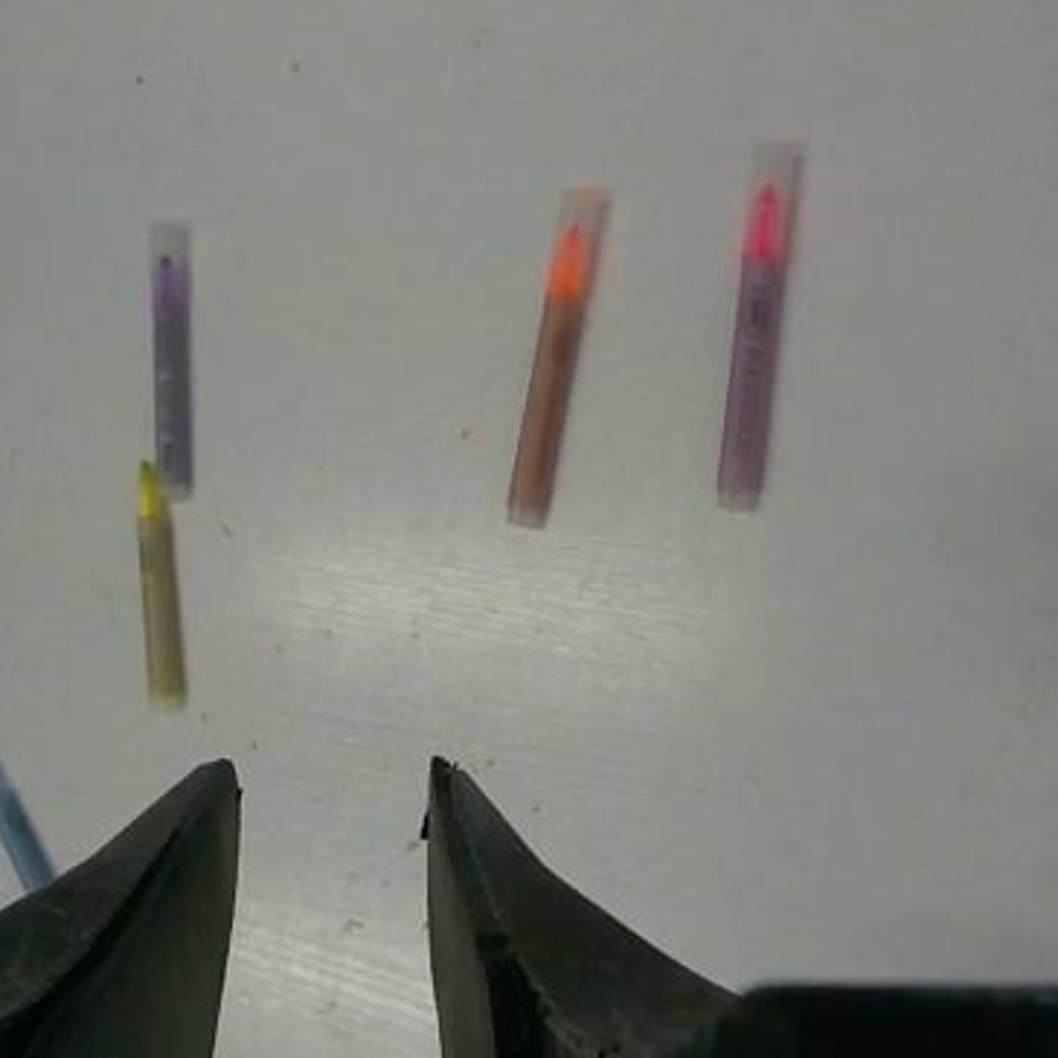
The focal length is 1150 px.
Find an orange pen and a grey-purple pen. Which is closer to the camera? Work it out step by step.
Orange pen: pixel (582, 207), depth ≈ 40.7 cm
Grey-purple pen: pixel (167, 233), depth ≈ 49.5 cm
Comparison: 40.7 < 49.5
Closer to the camera: orange pen
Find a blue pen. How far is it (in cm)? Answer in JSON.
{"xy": [27, 853], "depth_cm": 49.5}
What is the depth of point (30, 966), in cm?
8.3
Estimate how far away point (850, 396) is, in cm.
36.0
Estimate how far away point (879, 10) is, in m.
0.366
